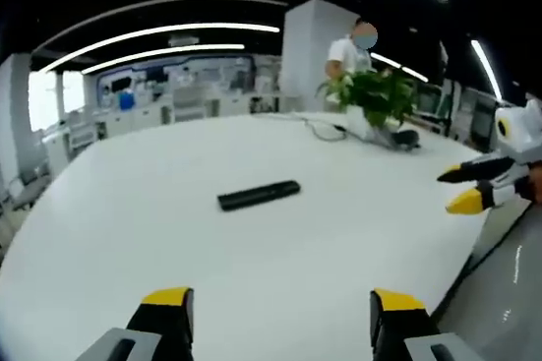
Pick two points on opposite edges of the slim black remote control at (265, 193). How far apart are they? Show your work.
Actual span ≈ 15.0 cm
Opposite edges: (219, 204), (300, 186)
Span in pixels = √((300 - 219)² + (204 - 186)²) = 83 px
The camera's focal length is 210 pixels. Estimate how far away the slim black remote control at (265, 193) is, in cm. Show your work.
Distance from the camera = focal length × actual span / span in pixels = 210 × 15.0 / 83 = 38.0 cm
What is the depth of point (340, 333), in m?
0.156
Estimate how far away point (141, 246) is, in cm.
23.4
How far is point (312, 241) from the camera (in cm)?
27.4
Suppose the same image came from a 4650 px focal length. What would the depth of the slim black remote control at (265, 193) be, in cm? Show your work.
Distance from the camera = focal length × actual span / span in pixels = 4650 × 15.0 / 83 = 840.4 cm
